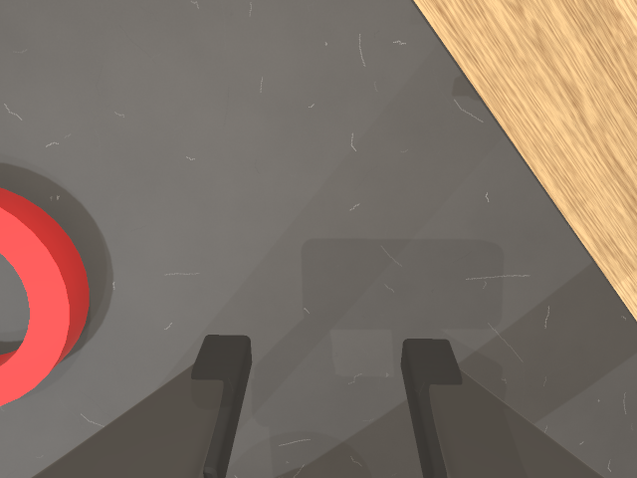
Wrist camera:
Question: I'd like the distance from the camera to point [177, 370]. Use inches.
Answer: ~10.2 inches

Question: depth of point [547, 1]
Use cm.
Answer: ~87.4 centimetres

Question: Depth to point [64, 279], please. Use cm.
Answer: ~22.0 centimetres

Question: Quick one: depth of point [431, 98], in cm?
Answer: ~23.8 centimetres

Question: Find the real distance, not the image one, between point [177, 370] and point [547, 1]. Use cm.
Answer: ~95.6 centimetres

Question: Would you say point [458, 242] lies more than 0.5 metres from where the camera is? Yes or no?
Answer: no

